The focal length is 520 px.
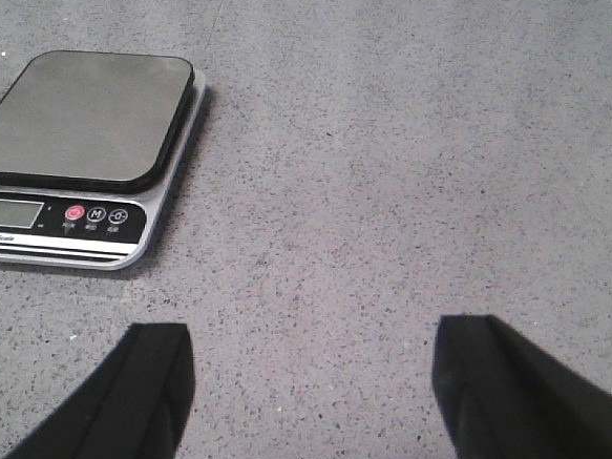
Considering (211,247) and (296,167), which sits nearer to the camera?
(211,247)

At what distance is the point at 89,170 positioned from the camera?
34.4cm

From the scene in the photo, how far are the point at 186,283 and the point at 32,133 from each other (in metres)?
0.16

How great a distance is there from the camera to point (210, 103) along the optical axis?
0.44 meters

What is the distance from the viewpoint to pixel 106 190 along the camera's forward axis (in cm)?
34.6

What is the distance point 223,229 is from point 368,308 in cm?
11.4

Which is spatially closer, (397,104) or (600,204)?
(600,204)

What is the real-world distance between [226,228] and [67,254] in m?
0.10

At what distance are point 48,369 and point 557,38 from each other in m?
0.52

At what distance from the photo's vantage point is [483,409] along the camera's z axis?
0.09 metres

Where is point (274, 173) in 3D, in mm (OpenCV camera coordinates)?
(-24, -42, 391)

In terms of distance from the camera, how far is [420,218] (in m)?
0.36

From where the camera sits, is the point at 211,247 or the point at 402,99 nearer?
the point at 211,247

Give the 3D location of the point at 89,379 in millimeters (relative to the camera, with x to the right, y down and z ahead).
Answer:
(-36, 25, 86)

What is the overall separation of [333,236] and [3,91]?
327mm

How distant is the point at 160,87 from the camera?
39.8 centimetres

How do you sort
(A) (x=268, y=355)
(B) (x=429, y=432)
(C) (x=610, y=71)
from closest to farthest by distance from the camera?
(B) (x=429, y=432) < (A) (x=268, y=355) < (C) (x=610, y=71)

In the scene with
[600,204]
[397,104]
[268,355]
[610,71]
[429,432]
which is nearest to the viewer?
[429,432]

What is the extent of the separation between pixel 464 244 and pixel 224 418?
19.0 cm

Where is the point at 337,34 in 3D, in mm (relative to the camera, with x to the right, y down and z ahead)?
(31, -194, 512)

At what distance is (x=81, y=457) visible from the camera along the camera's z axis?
70 mm

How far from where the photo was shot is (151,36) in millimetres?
509

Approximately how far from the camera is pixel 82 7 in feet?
1.78
